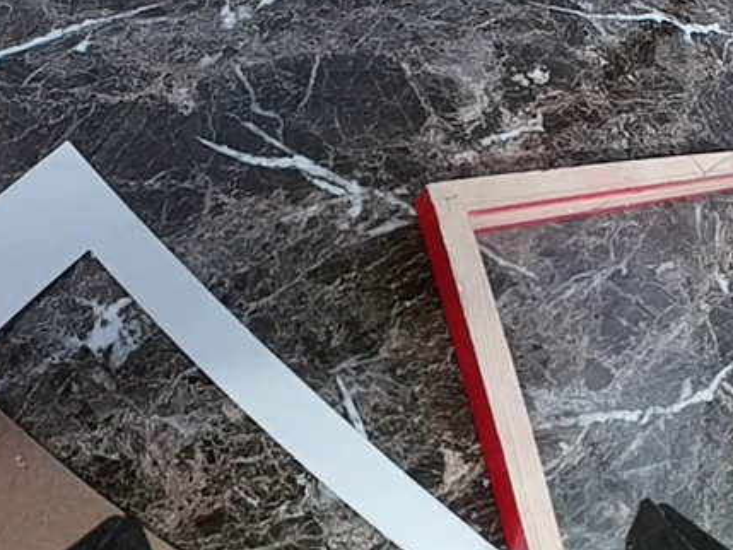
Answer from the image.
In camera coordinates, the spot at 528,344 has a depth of 26.1 cm.
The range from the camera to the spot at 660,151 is 32.2 cm.
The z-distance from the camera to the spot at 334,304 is 24.7 cm.
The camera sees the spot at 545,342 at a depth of 26.3 cm.
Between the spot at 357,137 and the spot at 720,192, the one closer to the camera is the spot at 357,137.
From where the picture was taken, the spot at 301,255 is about 25.0 cm away.
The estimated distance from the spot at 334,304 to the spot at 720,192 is 25.3 cm.
